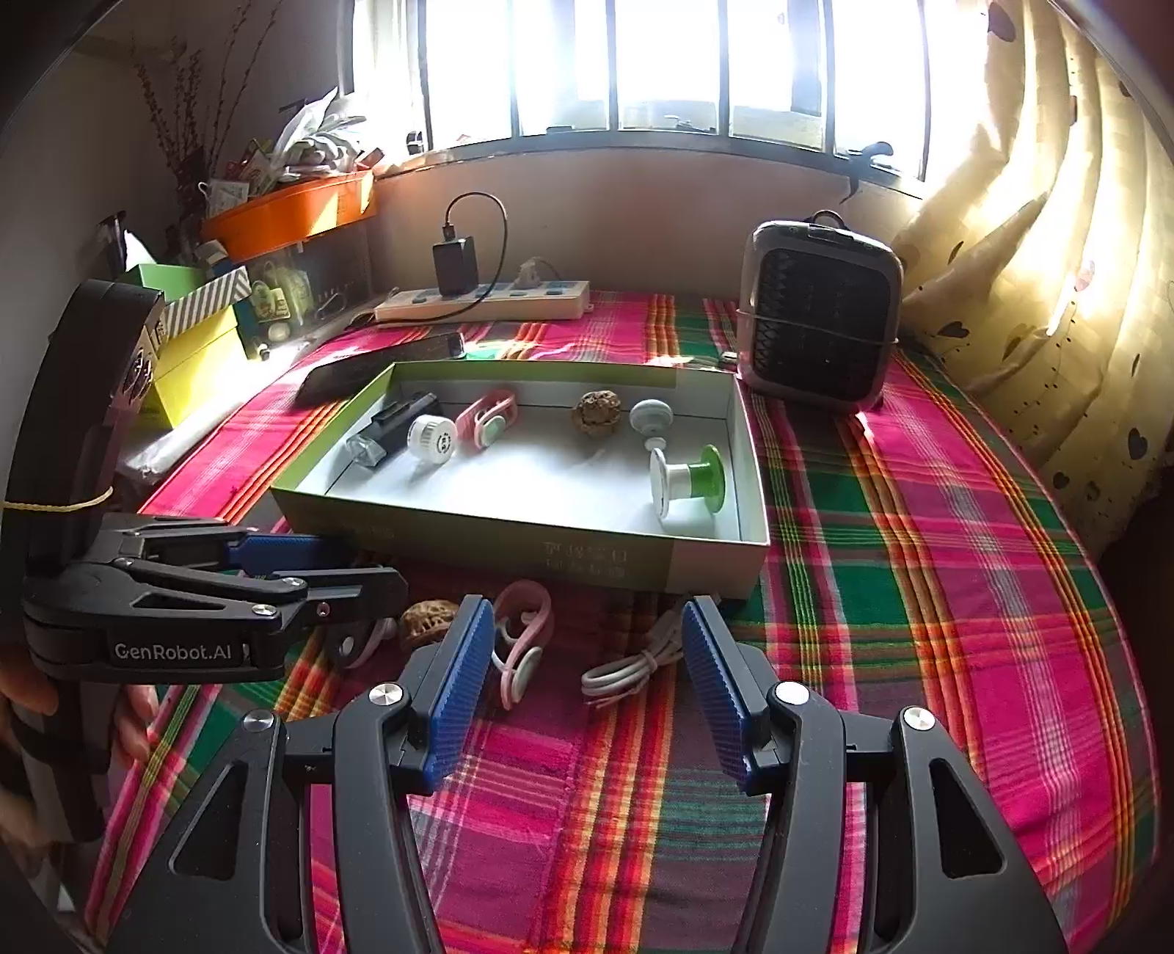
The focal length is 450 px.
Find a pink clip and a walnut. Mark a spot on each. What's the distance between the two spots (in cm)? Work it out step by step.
Pink clip: pixel (483, 422), depth ≈ 26.6 cm
Walnut: pixel (596, 412), depth ≈ 25.6 cm
Offset across the image ≈ 6.8 cm
Depth offset = 26.6 - 25.6 = 1.0 cm
Total distance = sqrt(offset across the image^2 + depth offset^2) = sqrt(6.8^2 + 1.0^2) = 6.9 cm
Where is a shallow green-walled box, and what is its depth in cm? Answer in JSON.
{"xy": [552, 501], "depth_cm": 23.5}
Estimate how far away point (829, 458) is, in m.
0.26
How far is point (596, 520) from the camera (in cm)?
22.3
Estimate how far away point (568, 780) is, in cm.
13.0
